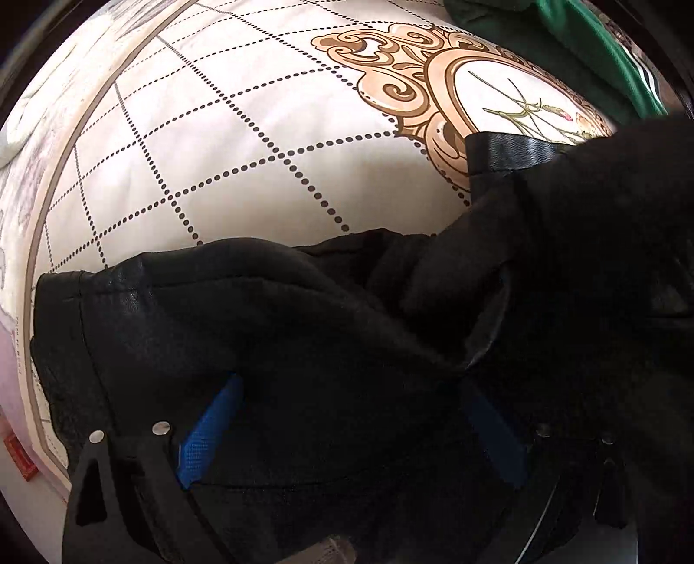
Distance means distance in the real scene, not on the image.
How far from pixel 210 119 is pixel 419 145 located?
13.3 cm

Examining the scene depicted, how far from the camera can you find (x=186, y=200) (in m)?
0.125

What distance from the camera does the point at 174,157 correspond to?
0.125 metres

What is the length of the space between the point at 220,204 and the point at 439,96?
0.166 m

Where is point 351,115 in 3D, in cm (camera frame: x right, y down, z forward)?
(0.2, -10.5, 13.6)

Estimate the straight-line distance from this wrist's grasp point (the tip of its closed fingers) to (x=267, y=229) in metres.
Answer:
0.077

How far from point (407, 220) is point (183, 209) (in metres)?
0.125

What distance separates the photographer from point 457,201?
13.9 cm

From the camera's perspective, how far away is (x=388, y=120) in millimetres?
139

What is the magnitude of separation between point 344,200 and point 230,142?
0.078 metres

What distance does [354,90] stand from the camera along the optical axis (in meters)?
0.139

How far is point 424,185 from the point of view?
138 mm

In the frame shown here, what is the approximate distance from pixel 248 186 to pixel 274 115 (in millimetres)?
50

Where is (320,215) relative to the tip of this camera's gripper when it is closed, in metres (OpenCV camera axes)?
(-0.014, -0.072, 0.001)

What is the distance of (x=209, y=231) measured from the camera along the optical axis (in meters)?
0.125

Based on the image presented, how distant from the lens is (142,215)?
12.1cm

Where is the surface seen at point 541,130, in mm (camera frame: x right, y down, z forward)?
(173, -143, 160)

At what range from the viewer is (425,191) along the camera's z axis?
0.138m

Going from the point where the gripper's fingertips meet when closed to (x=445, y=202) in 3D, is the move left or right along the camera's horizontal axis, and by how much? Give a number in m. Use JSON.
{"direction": "right", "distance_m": 0.055}

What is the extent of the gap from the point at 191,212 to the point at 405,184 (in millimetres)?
120

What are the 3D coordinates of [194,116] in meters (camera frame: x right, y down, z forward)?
(-0.102, -0.115, 0.127)
